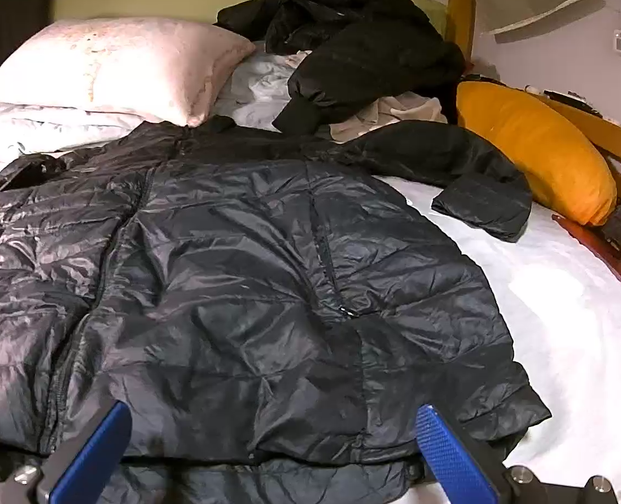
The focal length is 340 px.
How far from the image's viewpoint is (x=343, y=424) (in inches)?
5.77

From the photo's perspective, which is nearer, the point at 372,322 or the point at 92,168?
the point at 372,322

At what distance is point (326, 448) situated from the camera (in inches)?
5.52

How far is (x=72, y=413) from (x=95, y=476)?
87mm

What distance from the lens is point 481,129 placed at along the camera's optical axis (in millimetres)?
748

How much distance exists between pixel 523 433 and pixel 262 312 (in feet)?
0.568

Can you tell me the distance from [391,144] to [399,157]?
27 millimetres

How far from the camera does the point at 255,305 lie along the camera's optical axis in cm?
20.0

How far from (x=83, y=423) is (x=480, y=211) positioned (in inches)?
17.13

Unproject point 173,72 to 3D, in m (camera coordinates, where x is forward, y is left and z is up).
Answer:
(0.630, 0.285, 0.413)

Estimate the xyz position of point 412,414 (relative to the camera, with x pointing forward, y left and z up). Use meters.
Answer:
(0.155, -0.055, -0.082)

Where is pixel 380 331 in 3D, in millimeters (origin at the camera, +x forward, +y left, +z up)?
(203, -44, -48)

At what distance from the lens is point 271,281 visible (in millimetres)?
239

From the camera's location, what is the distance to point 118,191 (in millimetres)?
342

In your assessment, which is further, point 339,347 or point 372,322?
point 372,322

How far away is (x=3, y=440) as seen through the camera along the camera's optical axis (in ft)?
0.322

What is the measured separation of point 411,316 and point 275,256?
11.3cm

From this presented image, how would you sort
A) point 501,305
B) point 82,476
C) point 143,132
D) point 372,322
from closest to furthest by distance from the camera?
point 82,476, point 372,322, point 501,305, point 143,132

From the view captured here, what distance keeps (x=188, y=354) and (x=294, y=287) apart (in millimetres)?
99

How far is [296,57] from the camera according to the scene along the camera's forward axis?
2.755 ft

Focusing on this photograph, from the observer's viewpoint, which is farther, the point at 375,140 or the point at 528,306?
the point at 375,140

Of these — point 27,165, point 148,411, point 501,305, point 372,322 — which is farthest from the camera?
point 27,165

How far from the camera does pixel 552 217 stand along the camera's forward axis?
0.511 meters
